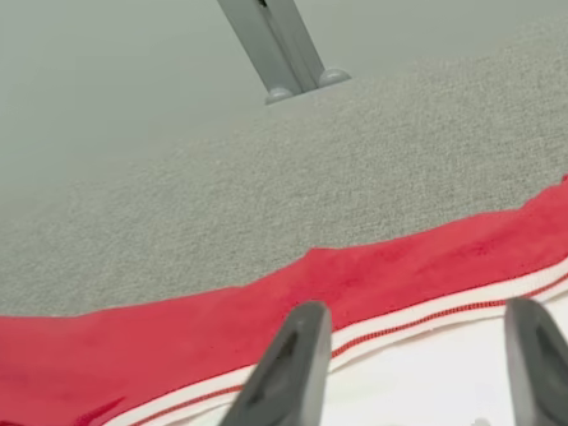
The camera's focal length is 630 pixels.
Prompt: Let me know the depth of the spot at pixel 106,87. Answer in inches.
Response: 32.2 inches

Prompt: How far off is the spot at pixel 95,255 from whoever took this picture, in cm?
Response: 33.6 centimeters

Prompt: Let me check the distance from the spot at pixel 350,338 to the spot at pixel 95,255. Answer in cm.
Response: 18.6 centimeters

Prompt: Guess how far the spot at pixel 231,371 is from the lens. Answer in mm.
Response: 206 millimeters

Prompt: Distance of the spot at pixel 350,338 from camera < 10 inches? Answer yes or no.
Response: yes

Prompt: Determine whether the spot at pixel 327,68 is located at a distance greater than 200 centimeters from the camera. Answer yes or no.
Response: no

